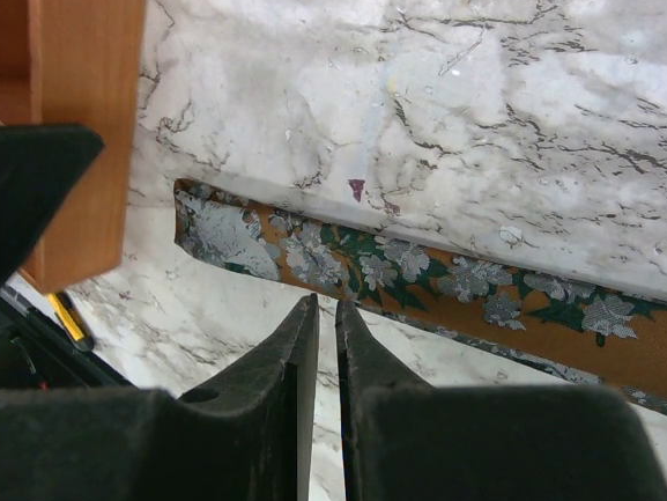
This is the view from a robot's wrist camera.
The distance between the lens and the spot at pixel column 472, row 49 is 14.4 cm.
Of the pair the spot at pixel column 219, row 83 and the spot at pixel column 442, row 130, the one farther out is the spot at pixel column 219, row 83.
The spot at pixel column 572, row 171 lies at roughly 13.9 cm from the camera.
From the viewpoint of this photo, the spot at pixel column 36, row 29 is 18.3 cm away.
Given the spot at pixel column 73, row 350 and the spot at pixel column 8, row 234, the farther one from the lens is the spot at pixel column 73, row 350.
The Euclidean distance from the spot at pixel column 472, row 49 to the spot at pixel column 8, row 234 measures 19.5 cm.
